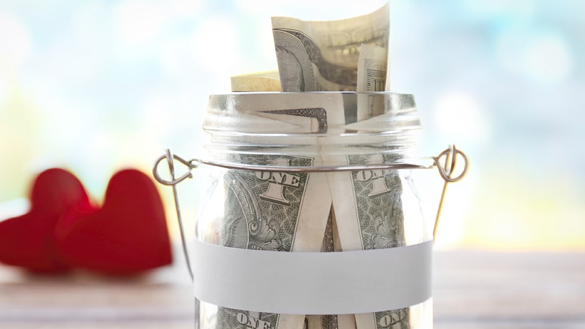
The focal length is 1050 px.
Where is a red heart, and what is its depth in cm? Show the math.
Pixel: (120, 229)
Endpoints: (70, 264), (161, 200)
Apparent size = sqrt((161 - 70)^2 + (264 - 200)^2) = 111 px
Real size: about 5.2 cm
Distance = focal length * real size / apparent size = 1050 * 5.2 / 111 = 49.2 cm
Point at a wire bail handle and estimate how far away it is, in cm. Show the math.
Pixel: (193, 163)
Endpoints: (161, 182), (466, 168)
Apparent size = sqrt((466 - 161)^2 + (182 - 168)^2) = 305 px
Real size: about 9.8 cm
Distance = focal length * real size / apparent size = 1050 * 9.8 / 305 = 33.7 cm
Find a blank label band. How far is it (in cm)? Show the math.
Pixel: (312, 280)
Endpoints: (194, 277), (430, 280)
Apparent size = sqrt((430 - 194)^2 + (280 - 277)^2) = 236 px
Real size: about 6.9 cm
Distance = focal length * real size / apparent size = 1050 * 6.9 / 236 = 30.7 cm
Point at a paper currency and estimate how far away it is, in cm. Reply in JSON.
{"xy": [369, 234], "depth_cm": 30.5}
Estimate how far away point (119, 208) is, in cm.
49.4
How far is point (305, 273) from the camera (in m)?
0.30
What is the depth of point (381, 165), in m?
0.30
